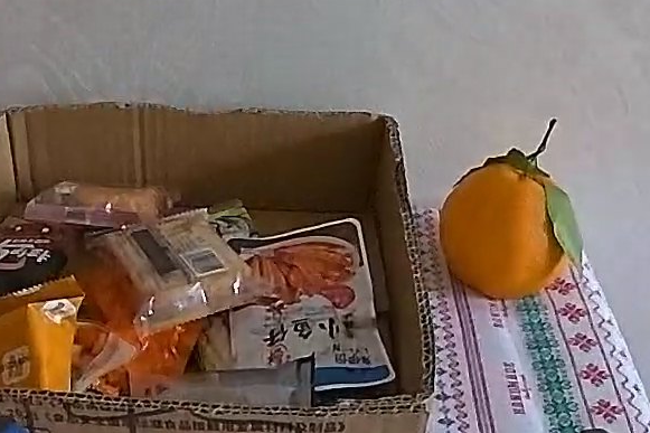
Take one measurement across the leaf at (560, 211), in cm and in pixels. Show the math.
Actual size ≈ 5.0 cm
Edge pixels: (552, 182), (575, 265)
Size in the image = √((575 − 552)² + (265 − 182)²) = 86 px
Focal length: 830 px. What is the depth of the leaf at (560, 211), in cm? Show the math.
Depth = focal length × actual size ÷ size in the image = 830 × 5.0 ÷ 86 = 48.3 cm
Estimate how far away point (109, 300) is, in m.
0.401
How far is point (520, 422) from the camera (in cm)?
40.5
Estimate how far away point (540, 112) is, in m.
0.535
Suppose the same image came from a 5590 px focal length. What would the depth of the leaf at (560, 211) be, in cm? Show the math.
Depth = focal length × actual size ÷ size in the image = 5590 × 5.0 ÷ 86 = 325.0 cm
